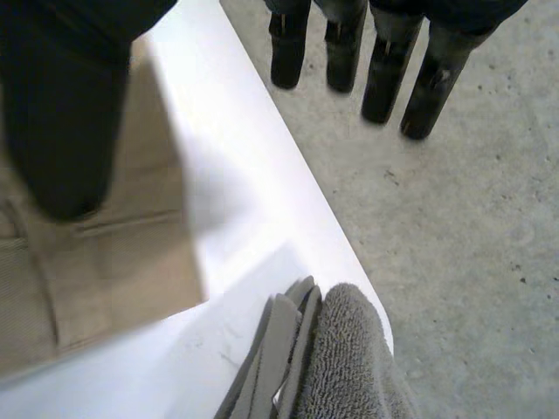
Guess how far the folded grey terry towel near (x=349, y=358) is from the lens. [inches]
I'd say 8.7 inches.
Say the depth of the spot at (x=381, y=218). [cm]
It's about 55.1 centimeters away.
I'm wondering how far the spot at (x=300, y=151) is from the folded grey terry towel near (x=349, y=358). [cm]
About 38.8 centimeters apart.
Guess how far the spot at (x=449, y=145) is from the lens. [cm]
Approximately 49.2 centimeters.
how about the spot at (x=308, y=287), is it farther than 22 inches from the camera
No
